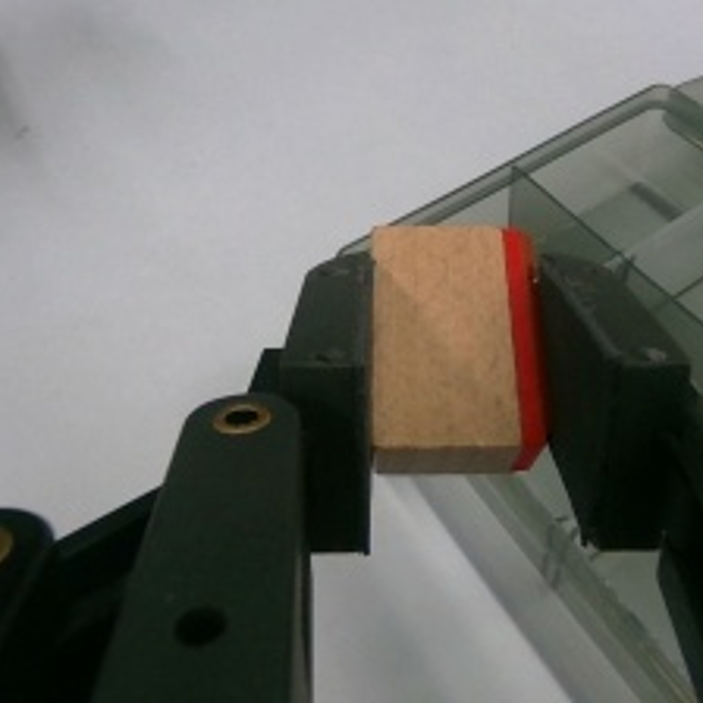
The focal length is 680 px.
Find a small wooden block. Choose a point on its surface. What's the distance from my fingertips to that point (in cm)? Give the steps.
Where the fingertips would meet: at (461, 365), depth ≈ 11.2 cm
Small wooden block: at (444, 346), depth ≈ 9.5 cm
Ahead = object depth - fingertip depth = 9.5 - 11.2 = -1.7 cm
Right of the fingertips ≈ -0.4 cm
Down from the fingertips ≈ -0.4 cm
Distance = √(ahead² + right² + down²) = √((-1.7)² + (-0.4)² + (-0.4)²) = 1.8 cm
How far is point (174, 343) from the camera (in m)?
0.23
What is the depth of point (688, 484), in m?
0.07
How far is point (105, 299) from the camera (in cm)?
24.4
